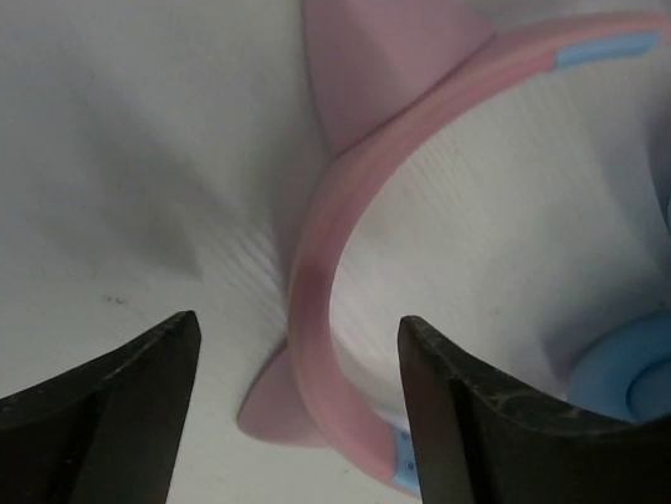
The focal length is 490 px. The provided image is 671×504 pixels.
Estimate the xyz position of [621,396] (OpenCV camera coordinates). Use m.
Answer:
(0.113, 0.057, 0.193)

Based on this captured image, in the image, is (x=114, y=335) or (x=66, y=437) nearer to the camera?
(x=66, y=437)

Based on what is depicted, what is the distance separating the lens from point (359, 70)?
141 millimetres

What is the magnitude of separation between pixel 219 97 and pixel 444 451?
10.8cm

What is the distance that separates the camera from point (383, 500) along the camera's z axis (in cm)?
24.3

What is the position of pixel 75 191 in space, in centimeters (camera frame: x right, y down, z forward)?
(-7.8, -1.8, 14.2)

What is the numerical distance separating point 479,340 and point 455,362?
10.4 cm

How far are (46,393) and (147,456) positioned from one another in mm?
31

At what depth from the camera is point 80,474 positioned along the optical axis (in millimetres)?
74

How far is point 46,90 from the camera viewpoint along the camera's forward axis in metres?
0.128

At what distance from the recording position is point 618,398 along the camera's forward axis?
0.193 meters

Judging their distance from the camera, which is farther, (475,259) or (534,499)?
(475,259)

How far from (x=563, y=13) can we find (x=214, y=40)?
99 millimetres

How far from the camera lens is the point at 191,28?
0.420 feet

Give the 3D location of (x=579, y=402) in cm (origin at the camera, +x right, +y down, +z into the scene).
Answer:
(10.1, 6.2, 20.2)

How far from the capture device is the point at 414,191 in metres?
0.163

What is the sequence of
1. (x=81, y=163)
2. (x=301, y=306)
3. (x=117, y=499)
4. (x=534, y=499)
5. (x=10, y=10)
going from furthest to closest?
(x=301, y=306)
(x=81, y=163)
(x=10, y=10)
(x=117, y=499)
(x=534, y=499)

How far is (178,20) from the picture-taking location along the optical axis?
4.99 inches

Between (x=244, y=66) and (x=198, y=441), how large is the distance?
0.150 metres

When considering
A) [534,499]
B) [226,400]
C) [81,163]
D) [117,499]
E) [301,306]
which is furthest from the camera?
[226,400]

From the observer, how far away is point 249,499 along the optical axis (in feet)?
0.737

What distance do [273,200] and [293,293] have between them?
0.031m

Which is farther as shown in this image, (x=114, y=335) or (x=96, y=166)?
(x=114, y=335)
